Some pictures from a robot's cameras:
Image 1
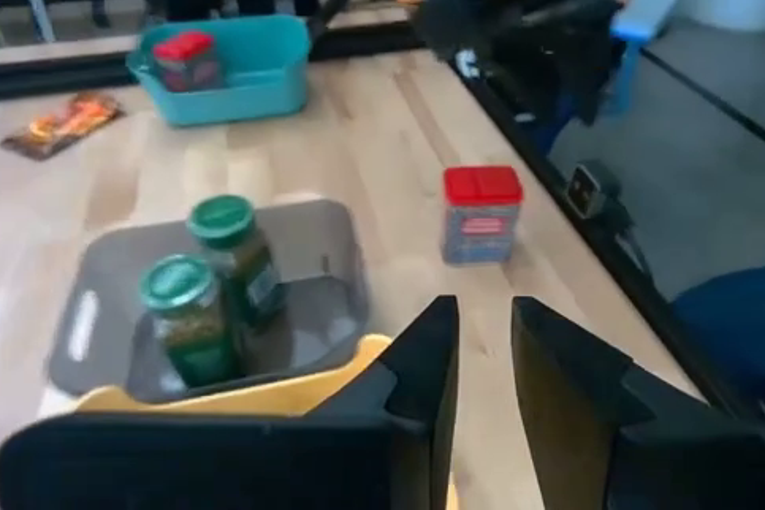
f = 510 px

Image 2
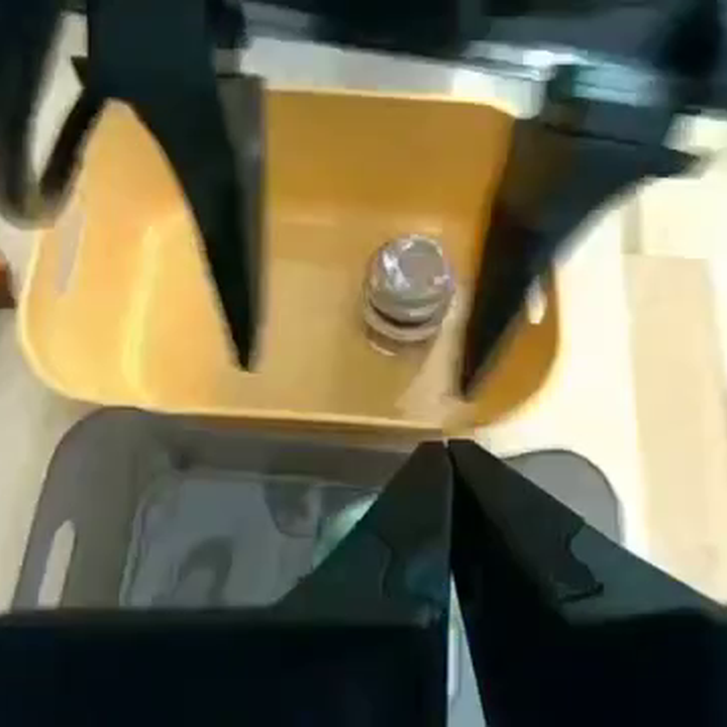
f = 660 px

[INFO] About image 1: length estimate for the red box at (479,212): 3.7 inches
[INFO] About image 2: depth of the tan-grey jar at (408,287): 11.1 inches
